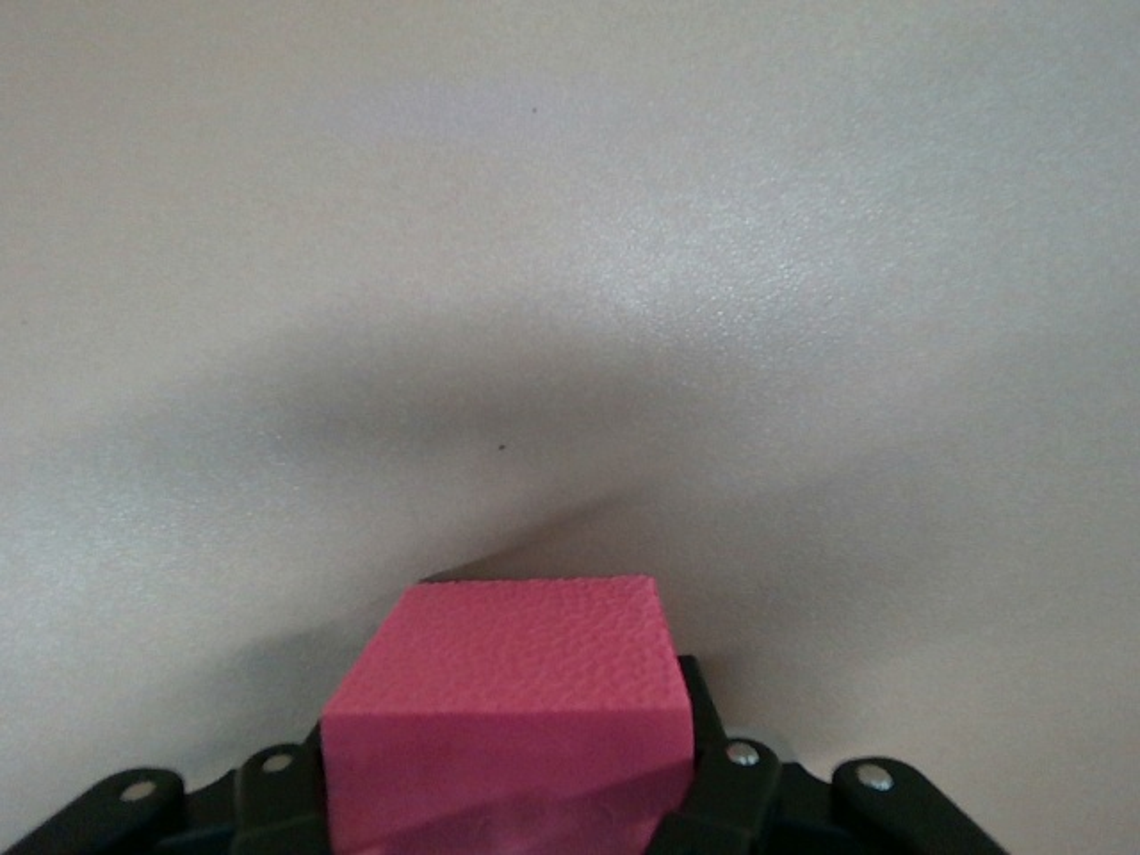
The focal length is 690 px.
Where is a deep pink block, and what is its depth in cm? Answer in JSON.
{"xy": [512, 720], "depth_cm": 11.0}
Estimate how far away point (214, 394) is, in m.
0.16
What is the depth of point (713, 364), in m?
0.16
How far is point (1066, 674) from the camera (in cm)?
16.4
